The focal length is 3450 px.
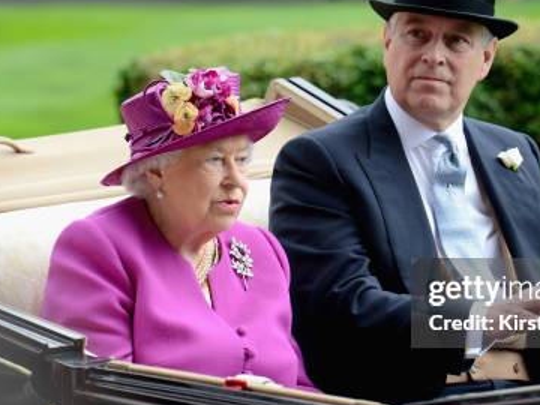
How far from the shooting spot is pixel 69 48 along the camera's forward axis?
82.9ft

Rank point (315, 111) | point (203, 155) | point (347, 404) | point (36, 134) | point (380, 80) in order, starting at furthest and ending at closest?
point (36, 134) > point (380, 80) > point (315, 111) > point (203, 155) > point (347, 404)

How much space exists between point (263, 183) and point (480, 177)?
28.7 inches

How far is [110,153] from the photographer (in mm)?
8289

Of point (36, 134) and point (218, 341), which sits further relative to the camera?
point (36, 134)

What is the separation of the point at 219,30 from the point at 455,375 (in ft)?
66.3

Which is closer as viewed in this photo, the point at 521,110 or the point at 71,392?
the point at 71,392

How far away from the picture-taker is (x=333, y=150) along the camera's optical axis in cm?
744

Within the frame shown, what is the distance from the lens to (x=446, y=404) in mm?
5258

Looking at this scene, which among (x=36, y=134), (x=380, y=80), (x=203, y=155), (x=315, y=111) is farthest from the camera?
(x=36, y=134)

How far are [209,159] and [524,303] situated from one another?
662 mm

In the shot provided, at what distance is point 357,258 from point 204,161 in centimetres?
75

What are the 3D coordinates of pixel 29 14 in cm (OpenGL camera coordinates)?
(-219, 171, -3143)

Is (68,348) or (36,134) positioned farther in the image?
(36,134)

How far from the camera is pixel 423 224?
24.2 ft

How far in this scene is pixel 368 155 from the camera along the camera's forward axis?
24.5 feet

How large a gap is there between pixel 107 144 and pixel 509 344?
1466 millimetres

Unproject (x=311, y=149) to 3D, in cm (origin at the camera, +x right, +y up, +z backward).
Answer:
(9, 11, -741)

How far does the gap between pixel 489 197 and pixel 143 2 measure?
28.6m

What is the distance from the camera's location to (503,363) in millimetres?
7356

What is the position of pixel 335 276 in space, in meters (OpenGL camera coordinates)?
(0.14, -0.16, -7.21)

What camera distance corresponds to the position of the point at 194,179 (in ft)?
21.5

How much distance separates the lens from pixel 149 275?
256 inches
